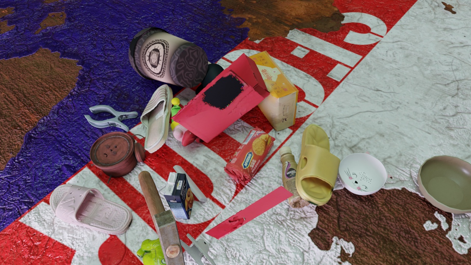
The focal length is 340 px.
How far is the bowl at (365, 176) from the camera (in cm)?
85.6
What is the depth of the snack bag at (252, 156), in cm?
90.9
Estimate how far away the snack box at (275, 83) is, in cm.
99.8
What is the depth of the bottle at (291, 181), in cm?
86.9
